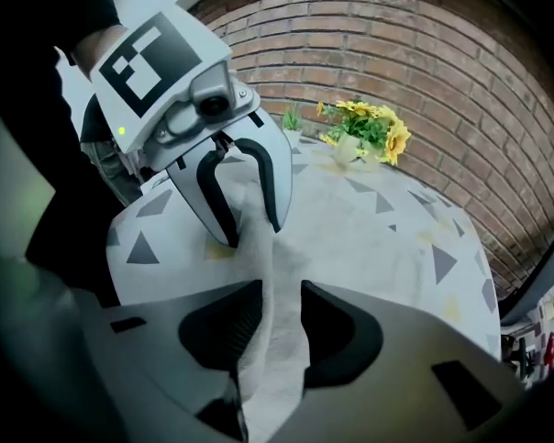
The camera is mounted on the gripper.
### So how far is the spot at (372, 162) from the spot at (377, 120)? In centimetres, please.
Around 10.7 centimetres, point to point.

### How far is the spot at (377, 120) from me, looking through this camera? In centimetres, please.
The camera is 20.4 centimetres from the spot at (377, 120).

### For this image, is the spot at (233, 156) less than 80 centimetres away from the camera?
yep

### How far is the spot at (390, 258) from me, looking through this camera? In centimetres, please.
Depth: 15.4 centimetres.

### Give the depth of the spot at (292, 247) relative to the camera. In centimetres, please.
Its depth is about 16.5 centimetres.

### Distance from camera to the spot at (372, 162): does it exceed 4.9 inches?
yep

